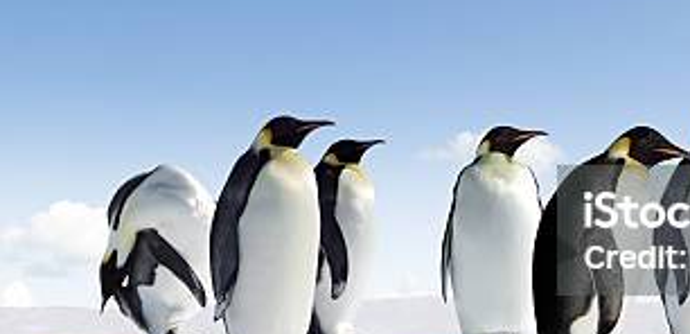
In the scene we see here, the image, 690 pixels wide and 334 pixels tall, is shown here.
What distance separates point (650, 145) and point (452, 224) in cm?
169

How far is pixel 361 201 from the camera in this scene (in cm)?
960

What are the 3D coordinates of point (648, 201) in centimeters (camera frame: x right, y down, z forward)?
(194, 23, 853)

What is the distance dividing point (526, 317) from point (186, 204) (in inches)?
114

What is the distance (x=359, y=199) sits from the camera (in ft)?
31.4

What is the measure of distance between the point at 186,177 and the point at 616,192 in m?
4.09

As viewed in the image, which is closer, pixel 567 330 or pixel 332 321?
pixel 567 330

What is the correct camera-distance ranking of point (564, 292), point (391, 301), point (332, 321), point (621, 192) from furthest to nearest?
point (391, 301), point (332, 321), point (621, 192), point (564, 292)

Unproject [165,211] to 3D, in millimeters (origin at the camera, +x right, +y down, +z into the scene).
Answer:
(-1357, 332, 10340)

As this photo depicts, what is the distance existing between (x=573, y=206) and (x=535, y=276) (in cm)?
42

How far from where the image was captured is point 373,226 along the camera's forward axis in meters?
9.79

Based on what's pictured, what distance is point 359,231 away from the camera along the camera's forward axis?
9.67 metres

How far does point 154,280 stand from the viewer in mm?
10436

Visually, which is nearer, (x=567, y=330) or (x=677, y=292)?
(x=567, y=330)

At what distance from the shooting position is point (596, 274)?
6.88 meters

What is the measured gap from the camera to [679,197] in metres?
9.02

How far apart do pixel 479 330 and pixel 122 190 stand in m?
3.31

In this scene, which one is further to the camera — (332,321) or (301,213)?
(332,321)

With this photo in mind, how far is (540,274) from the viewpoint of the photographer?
6.99 m

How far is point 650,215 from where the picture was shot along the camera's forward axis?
8.73 m

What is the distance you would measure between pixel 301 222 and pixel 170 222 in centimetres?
274

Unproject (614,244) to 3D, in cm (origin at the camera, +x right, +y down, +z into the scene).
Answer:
(140, 40, 692)

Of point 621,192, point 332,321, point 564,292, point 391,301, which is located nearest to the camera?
point 564,292
